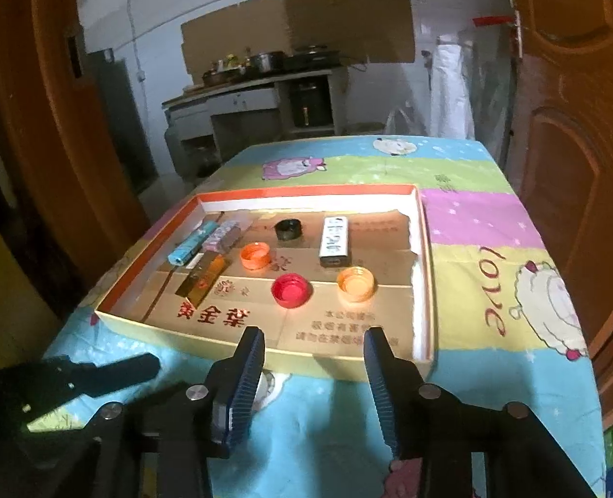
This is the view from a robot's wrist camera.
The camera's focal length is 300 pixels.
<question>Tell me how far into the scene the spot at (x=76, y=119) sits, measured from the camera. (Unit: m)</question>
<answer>The depth is 0.28 m.</answer>
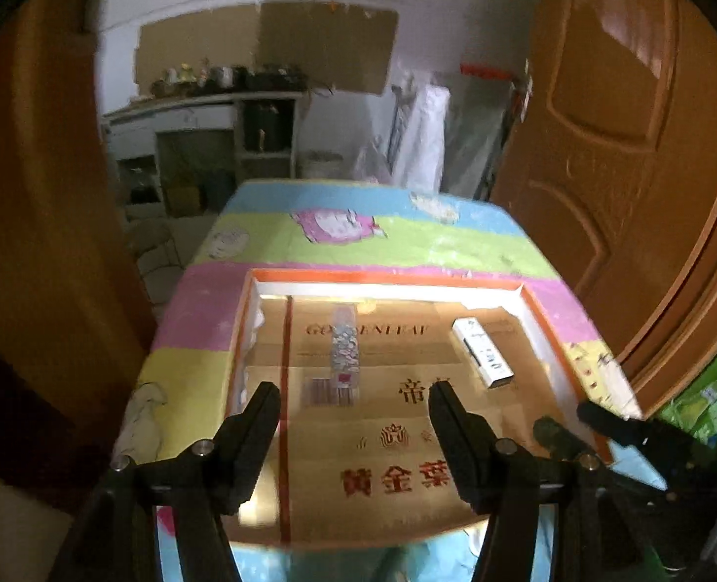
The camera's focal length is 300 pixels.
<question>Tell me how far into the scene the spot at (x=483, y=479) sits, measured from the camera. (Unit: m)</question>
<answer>The depth is 0.06 m.</answer>
